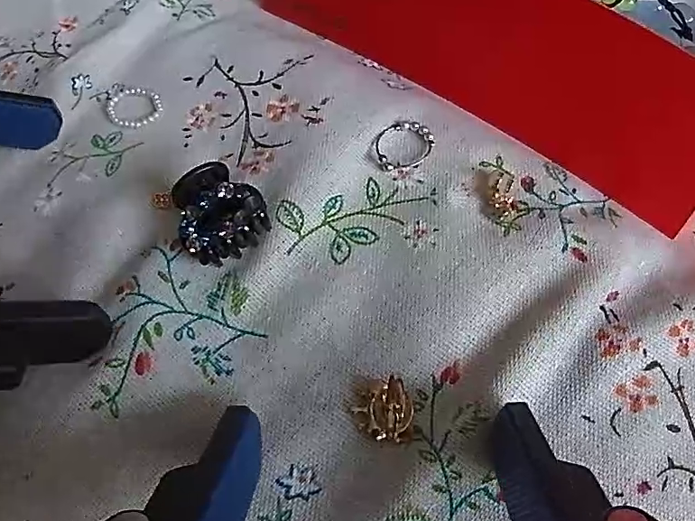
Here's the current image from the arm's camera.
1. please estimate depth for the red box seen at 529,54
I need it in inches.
6 in
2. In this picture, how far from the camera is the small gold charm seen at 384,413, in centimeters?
12 cm
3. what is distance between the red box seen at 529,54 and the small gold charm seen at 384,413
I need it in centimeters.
10 cm
